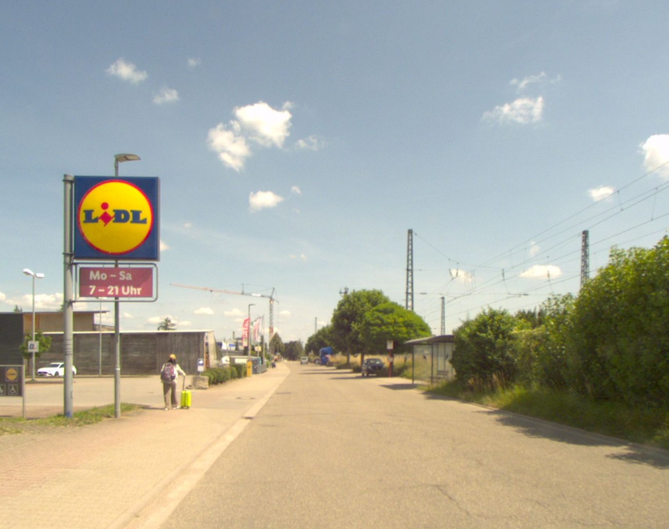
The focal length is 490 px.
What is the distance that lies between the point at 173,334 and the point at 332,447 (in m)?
49.7

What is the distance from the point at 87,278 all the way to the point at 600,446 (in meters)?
11.2

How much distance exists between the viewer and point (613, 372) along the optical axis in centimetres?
1041

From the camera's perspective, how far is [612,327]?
10457 mm

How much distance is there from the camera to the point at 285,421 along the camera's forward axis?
12.8m

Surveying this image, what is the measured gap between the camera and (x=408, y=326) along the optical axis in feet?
124

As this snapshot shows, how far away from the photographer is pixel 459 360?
19.1 m

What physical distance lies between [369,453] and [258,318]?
63.5 m

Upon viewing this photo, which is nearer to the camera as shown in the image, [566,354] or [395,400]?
[566,354]

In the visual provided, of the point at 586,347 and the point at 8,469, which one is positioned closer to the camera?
the point at 8,469

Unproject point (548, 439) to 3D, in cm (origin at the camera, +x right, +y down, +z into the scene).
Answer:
(420, 344, 958)

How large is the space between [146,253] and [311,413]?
671 centimetres

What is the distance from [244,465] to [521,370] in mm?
10693

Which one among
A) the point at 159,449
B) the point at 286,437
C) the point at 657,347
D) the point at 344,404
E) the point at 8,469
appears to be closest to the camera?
the point at 8,469

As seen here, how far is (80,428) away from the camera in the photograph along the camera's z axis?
9923 mm

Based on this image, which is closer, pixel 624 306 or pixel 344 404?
pixel 624 306

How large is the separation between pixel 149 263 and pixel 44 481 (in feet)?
20.6

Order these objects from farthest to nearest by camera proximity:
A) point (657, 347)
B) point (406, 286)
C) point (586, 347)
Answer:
point (406, 286) → point (586, 347) → point (657, 347)

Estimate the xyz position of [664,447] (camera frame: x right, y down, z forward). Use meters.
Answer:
(5.31, 2.97, 7.97)

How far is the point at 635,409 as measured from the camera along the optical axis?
9.36 metres

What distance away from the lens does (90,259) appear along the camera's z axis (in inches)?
444

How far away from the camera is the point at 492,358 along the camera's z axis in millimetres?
16715

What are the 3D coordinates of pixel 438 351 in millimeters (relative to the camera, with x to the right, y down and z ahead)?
(5734, 4915, 27862)
